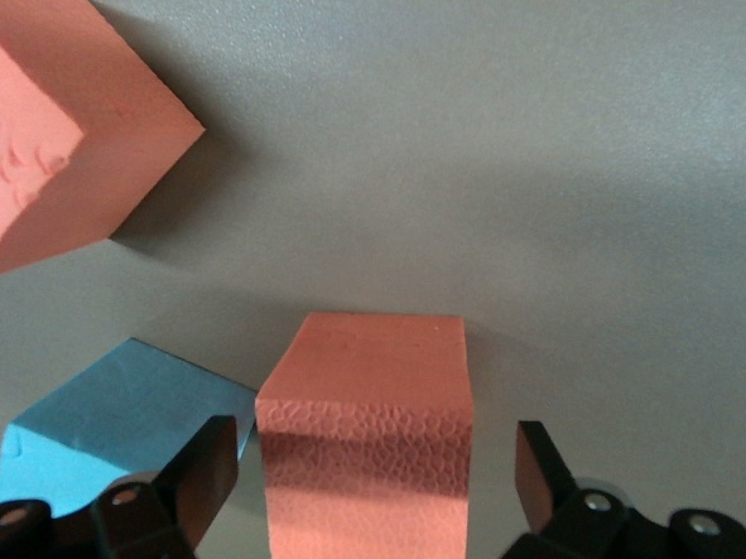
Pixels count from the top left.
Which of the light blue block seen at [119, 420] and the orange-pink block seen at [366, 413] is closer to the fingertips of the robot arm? the orange-pink block
